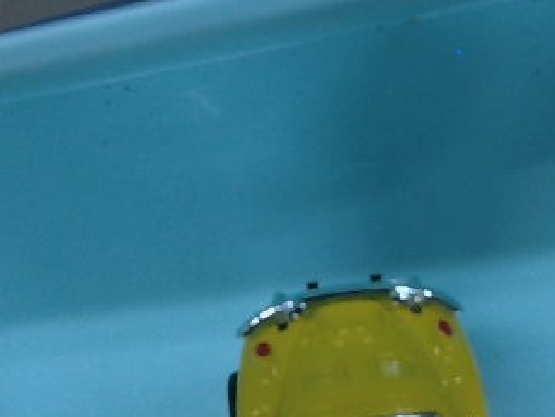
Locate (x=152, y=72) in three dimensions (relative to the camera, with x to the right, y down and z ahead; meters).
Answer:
(-0.029, -0.031, 0.187)

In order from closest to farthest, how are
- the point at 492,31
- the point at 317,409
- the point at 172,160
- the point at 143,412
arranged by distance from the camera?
the point at 317,409 → the point at 492,31 → the point at 172,160 → the point at 143,412

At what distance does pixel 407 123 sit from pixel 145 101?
6.1cm

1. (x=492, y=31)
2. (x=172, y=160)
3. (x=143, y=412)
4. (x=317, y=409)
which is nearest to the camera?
(x=317, y=409)

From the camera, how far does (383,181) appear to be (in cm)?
18.3

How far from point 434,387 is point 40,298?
121mm

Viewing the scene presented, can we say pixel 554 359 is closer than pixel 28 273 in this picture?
Yes

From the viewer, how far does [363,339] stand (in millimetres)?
134

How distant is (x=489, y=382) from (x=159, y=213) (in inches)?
3.64

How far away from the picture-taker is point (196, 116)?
18.7cm

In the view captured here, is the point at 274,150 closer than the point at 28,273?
Yes

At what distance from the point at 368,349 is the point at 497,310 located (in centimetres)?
6.7

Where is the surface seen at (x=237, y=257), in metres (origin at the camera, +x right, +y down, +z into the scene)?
(-0.010, 0.012, 0.196)

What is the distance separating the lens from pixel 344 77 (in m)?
0.178

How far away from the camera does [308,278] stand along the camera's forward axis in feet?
0.636

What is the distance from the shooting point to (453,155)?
17.8 cm

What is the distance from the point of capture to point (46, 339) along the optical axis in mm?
214

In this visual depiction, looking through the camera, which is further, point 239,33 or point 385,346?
point 239,33

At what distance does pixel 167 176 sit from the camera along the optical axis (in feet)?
0.632

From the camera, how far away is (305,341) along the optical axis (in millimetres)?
137

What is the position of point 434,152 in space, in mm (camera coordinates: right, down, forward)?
(36, -13, 179)

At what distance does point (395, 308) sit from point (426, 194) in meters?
0.050
